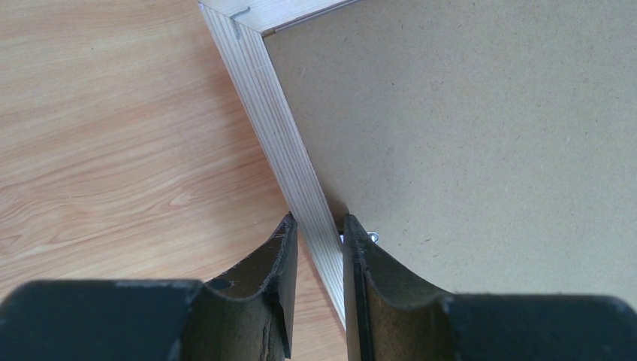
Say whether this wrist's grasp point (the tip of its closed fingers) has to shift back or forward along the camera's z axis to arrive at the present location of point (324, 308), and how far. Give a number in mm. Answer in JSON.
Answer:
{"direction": "forward", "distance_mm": 35}

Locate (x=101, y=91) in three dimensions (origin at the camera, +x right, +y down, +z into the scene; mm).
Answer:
(-84, -35, 121)

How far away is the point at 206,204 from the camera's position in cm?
14.6

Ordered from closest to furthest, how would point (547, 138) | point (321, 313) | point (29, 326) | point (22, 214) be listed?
point (29, 326)
point (22, 214)
point (547, 138)
point (321, 313)

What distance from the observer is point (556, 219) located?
0.181 m

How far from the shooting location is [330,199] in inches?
6.05

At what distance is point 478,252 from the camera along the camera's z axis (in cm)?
18.1

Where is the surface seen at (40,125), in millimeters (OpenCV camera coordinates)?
(-108, -22, 122)

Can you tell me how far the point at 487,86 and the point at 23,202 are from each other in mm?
203

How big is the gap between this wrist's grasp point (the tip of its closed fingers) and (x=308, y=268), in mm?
36

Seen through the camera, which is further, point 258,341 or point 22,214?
point 22,214

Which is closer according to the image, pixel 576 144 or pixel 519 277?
pixel 576 144

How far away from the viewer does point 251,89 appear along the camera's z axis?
0.410ft

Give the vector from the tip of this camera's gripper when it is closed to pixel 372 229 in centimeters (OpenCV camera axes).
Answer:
(2.6, 0.6, 1.5)

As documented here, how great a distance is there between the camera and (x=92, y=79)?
118 mm

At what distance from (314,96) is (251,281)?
0.084 meters

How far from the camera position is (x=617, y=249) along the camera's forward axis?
0.647ft

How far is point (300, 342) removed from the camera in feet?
0.632

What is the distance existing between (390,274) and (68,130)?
5.14 inches

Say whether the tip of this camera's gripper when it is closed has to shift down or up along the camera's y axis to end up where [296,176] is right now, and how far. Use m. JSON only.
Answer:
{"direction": "up", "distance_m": 0.021}

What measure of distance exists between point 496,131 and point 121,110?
163 mm

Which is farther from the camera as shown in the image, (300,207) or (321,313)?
(321,313)

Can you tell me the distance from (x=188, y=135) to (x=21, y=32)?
0.061 meters

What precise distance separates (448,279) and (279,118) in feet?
0.432

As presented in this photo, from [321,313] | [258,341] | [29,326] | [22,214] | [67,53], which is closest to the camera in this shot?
[29,326]

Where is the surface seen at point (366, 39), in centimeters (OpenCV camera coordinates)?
(1.7, -5.7, 12.8)

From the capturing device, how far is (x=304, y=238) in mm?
155
